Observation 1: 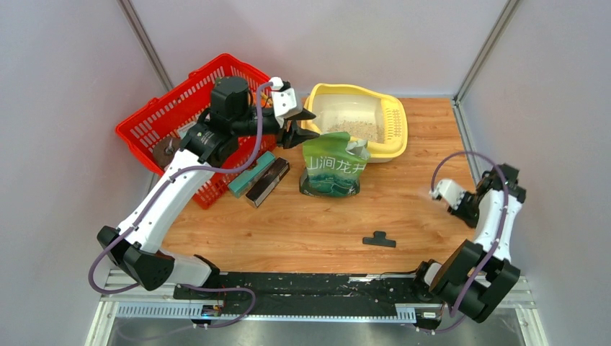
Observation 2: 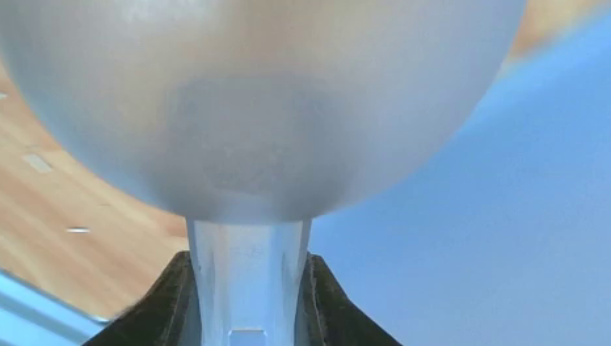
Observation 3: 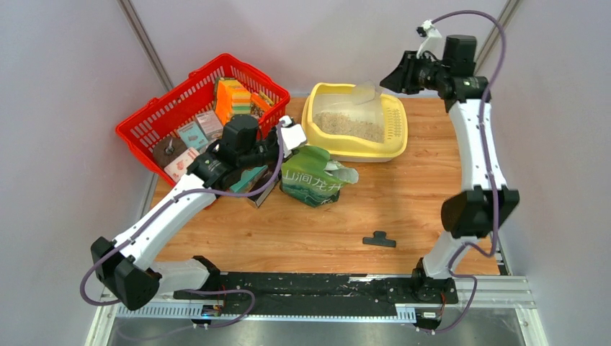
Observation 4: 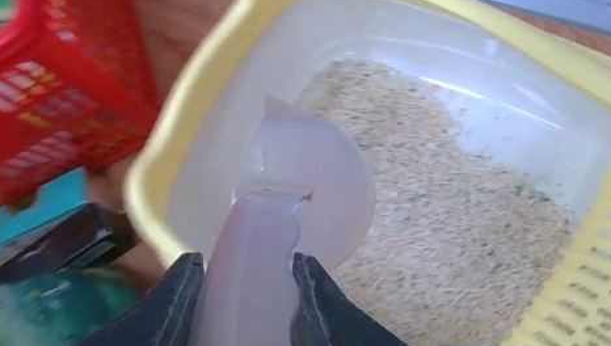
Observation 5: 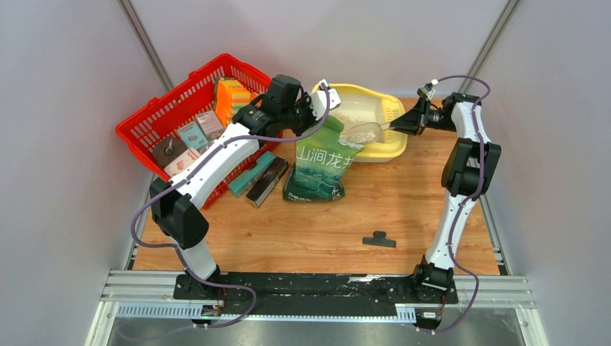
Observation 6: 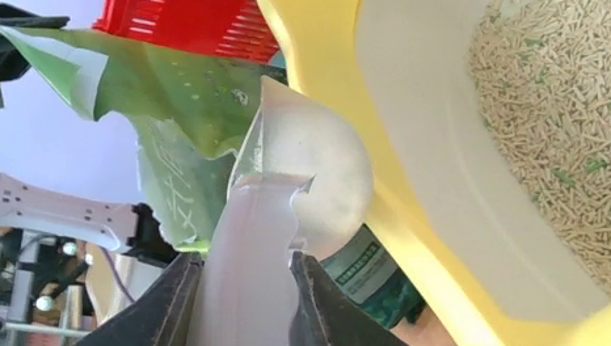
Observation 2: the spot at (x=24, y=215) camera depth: 9.3 inches
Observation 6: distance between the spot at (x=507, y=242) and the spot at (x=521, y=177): 2.3 inches
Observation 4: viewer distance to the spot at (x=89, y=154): 21.4 inches
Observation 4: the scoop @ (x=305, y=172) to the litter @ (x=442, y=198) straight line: 12.1 inches
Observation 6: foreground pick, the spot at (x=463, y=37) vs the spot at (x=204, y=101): the spot at (x=204, y=101)
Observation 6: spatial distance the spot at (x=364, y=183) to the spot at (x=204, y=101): 6.3 inches
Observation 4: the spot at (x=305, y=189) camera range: 6.9 inches
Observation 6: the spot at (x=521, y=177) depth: 12.5 inches
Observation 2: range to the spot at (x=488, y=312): 11.1 inches
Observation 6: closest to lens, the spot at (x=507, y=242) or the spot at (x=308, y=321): the spot at (x=308, y=321)
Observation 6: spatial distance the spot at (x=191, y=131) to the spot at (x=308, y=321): 8.7 inches
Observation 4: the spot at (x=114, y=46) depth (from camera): 19.6 inches
